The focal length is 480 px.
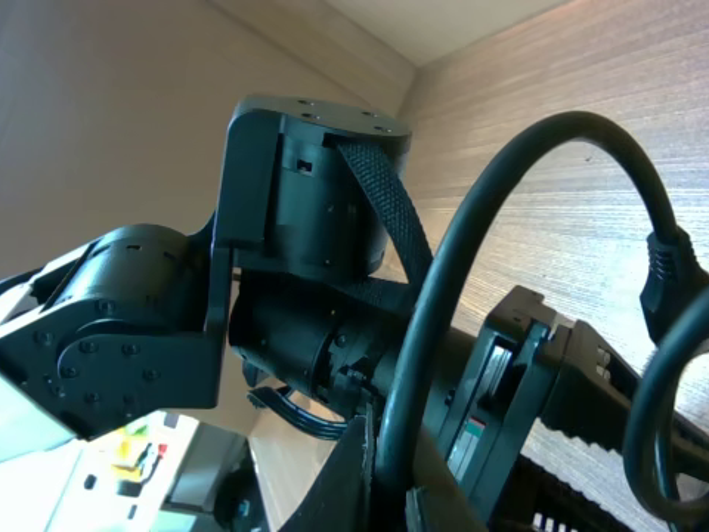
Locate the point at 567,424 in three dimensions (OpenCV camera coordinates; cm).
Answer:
(6.9, 5.1, 14.8)

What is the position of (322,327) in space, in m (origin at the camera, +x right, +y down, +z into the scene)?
(-0.012, 0.025, 0.194)

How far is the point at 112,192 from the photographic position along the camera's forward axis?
818 mm

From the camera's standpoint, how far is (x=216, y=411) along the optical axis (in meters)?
0.91

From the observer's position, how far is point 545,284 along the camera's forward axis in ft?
1.32

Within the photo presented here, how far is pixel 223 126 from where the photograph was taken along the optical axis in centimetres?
84.9

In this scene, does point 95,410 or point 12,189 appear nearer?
point 95,410

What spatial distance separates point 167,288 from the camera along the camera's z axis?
0.19 metres

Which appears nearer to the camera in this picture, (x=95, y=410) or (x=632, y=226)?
(x=95, y=410)

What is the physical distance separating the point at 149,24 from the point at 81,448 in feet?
6.70

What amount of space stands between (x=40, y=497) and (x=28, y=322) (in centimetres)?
259.3

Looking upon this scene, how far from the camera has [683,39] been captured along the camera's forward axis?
0.37 meters

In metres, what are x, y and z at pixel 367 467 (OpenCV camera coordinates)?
(0.002, 0.030, 0.072)

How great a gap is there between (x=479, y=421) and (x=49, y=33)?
892 millimetres

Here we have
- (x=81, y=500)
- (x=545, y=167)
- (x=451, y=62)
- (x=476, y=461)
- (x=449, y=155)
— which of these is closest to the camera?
(x=476, y=461)

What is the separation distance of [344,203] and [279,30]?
792 millimetres

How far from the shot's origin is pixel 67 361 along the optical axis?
0.18m

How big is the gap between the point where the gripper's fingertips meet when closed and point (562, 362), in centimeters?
7.9

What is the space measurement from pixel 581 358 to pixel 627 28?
422mm

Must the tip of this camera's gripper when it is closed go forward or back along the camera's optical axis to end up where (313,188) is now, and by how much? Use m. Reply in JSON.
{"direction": "forward", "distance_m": 0.077}

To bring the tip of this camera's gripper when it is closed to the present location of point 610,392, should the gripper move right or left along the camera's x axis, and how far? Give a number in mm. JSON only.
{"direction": "right", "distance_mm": 75}

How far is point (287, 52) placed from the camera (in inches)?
33.83

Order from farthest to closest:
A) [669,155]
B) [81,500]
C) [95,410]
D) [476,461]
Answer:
[81,500]
[669,155]
[95,410]
[476,461]

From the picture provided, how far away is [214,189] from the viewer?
858mm

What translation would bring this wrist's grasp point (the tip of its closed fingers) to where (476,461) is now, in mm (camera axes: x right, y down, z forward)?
(35, 32, 66)

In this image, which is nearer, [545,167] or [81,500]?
[545,167]

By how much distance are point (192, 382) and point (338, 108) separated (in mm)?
120
